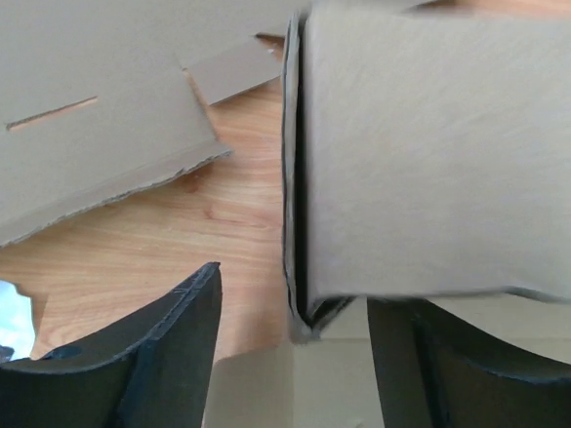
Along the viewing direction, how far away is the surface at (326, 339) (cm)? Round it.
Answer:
I'd estimate 25 centimetres.
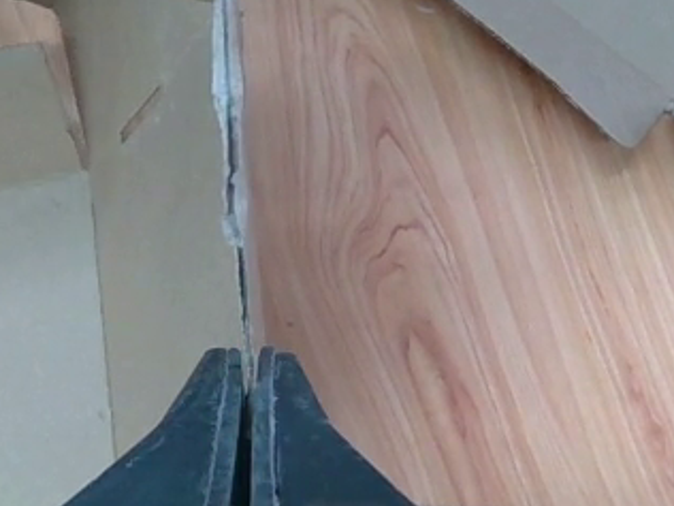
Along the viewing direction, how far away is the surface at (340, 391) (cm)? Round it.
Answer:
I'd estimate 37 centimetres.
